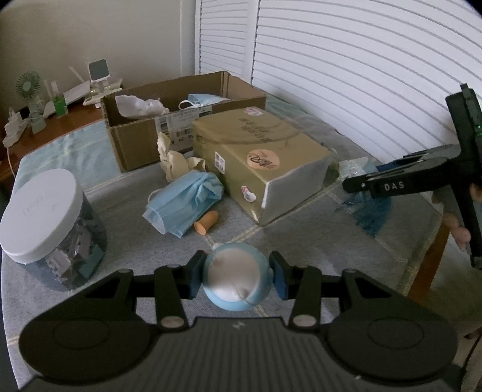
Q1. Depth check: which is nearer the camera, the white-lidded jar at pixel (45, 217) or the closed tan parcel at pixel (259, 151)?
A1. white-lidded jar

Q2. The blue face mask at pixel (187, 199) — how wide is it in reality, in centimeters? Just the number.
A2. 4.3

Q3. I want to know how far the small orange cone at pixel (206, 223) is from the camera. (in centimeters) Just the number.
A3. 20.6

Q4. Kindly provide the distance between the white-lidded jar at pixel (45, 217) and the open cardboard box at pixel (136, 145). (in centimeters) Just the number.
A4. 14.5

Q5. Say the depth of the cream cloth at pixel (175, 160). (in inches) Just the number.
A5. 9.4

